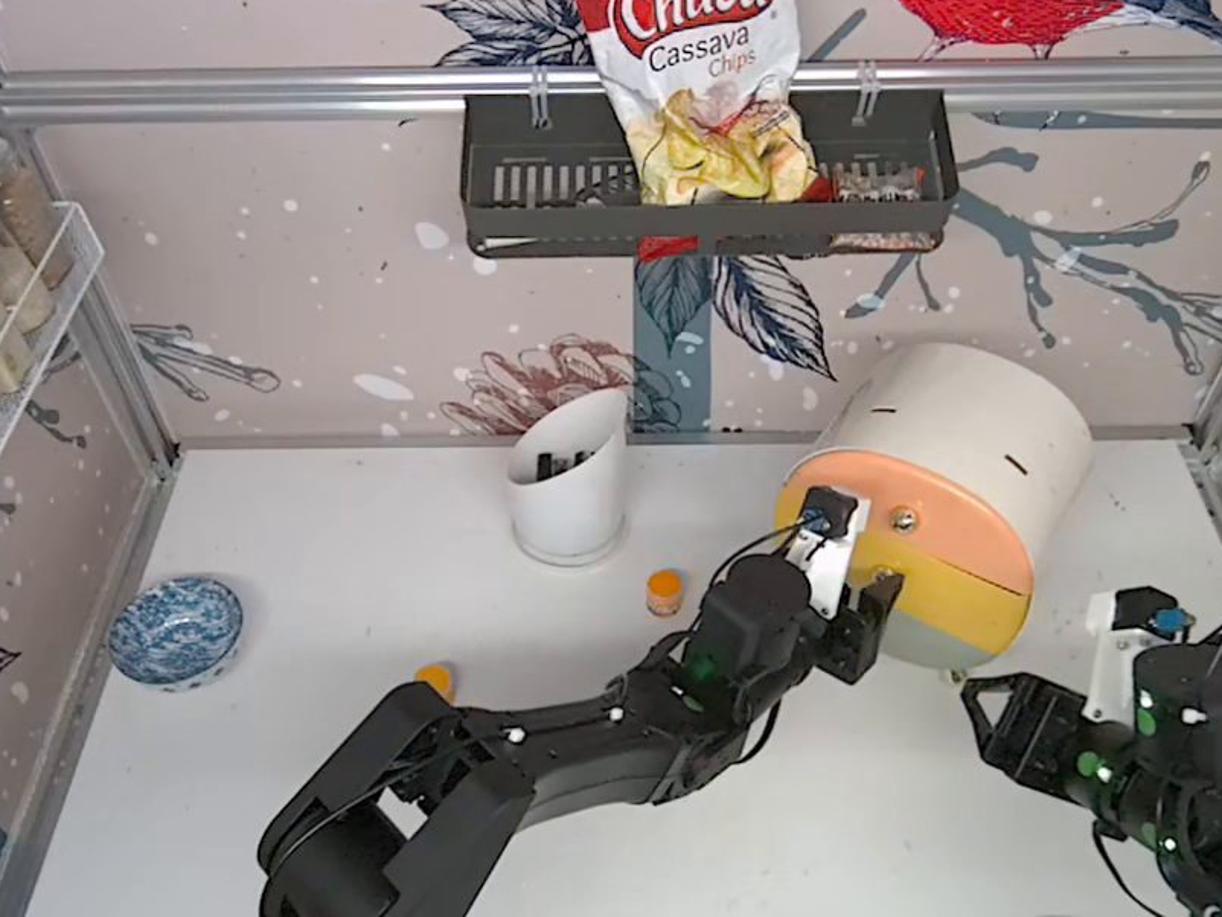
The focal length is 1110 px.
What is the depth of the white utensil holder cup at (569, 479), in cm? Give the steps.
Opposite edges: (569, 393), (569, 565)
Real size ≈ 16.8 cm
Apparent size = 565 - 393 = 172 px
Distance from the camera = focal length · real size / apparent size = 1110 · 16.8 / 172 = 108.4 cm
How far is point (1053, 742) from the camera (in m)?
0.698
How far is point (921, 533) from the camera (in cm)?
88.4
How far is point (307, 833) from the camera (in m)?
0.538
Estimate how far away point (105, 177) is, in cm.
102.4
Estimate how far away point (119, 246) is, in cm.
107.2
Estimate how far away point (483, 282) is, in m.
1.137
